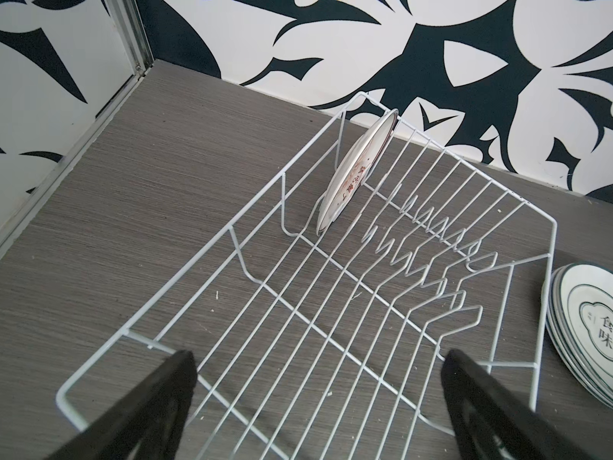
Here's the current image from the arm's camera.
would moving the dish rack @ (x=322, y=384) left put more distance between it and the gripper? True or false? false
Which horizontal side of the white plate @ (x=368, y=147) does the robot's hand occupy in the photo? left
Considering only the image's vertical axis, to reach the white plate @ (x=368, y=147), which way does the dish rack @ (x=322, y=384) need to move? up
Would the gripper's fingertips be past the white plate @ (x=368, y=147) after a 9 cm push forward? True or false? false
